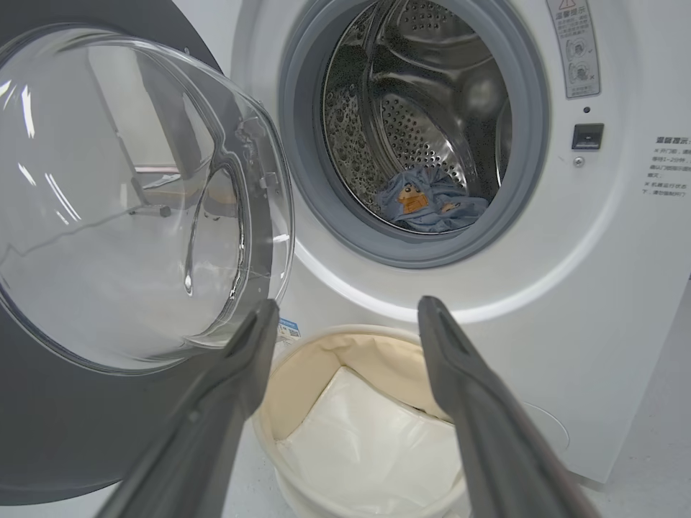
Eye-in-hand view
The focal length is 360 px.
1. hey which is further back, the spot at column 302, row 24 or the spot at column 301, row 163
Reply in plain English.
Of the spot at column 302, row 24 and the spot at column 301, row 163, the more distant from the viewpoint is the spot at column 301, row 163.
2. Range to the spot at column 679, row 124? Reply in plain English.
The spot at column 679, row 124 lies at roughly 24.7 centimeters from the camera.
3. camera to the spot at column 417, row 101 distance pls
Reply in plain English.
The distance from the camera to the spot at column 417, row 101 is 70.3 centimeters.
4. distance camera the spot at column 430, row 280
Reply in plain English.
The distance from the camera to the spot at column 430, row 280 is 47.6 centimeters.
5. Tell me the distance from the viewpoint to the spot at column 412, row 157. Reply in plain English.
The spot at column 412, row 157 is at a depth of 77.5 centimeters.
6. Less than 43 centimeters between the lens and the spot at column 315, row 347? Yes or no?
No
7. How far would I have to move to get from the spot at column 430, row 280 to the spot at column 302, row 24 in a straight line? Reply in plain English.
The segment joining the spot at column 430, row 280 and the spot at column 302, row 24 has a length of 34.7 centimeters.
